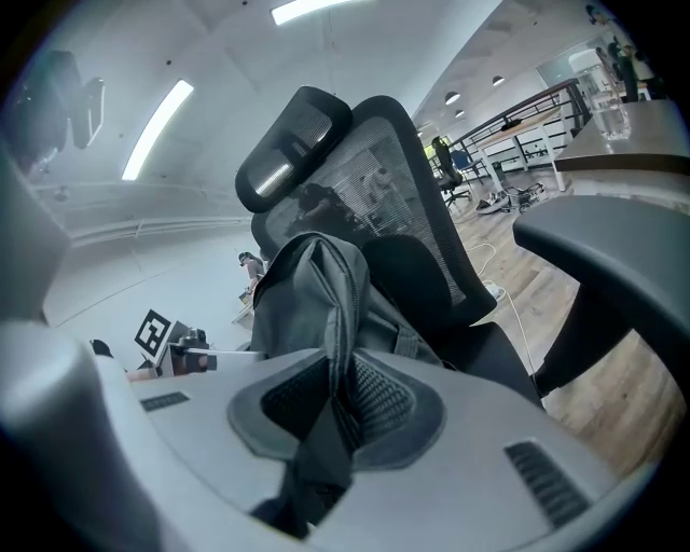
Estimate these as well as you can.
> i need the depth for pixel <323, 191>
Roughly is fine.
About 37 centimetres.
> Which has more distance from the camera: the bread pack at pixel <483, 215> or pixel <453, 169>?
Not in the image.
